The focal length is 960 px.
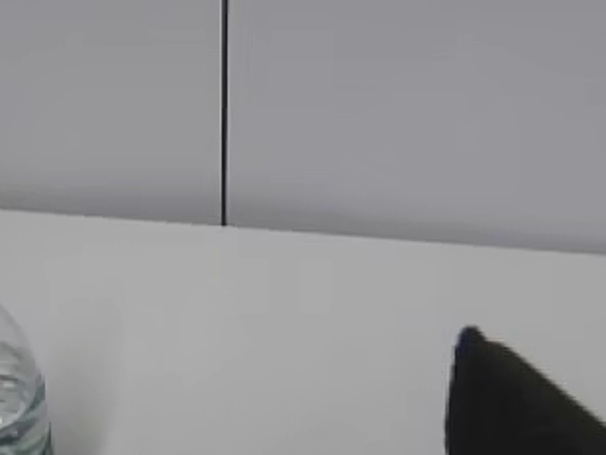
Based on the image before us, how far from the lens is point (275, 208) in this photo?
28.74 inches

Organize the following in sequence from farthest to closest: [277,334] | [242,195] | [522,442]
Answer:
1. [242,195]
2. [277,334]
3. [522,442]

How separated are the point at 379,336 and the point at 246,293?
9.3cm

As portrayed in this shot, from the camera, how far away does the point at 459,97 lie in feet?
2.19

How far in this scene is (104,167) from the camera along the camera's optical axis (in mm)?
721

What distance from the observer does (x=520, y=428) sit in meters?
0.10

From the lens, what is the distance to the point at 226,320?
0.62 m

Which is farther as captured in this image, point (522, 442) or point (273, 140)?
point (273, 140)

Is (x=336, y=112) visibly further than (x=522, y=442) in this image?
Yes

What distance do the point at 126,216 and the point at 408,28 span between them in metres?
0.26

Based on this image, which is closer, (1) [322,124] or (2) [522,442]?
(2) [522,442]

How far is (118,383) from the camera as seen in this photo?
0.57 metres

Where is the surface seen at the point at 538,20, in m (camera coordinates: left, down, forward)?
(-0.149, -0.133, 0.632)

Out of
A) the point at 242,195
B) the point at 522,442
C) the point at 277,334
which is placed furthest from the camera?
the point at 242,195

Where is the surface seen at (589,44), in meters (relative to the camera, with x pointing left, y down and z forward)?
(-0.183, -0.118, 0.640)

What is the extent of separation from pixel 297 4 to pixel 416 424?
0.913 ft

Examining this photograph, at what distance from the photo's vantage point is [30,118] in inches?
27.56

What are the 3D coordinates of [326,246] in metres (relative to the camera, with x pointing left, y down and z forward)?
(-0.017, 0.013, 0.696)

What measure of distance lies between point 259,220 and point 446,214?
0.454 feet

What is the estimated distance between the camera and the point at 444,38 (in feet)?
2.11

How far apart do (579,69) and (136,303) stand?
1.078 ft

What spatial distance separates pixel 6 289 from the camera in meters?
0.63

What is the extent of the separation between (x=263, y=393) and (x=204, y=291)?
10.1cm
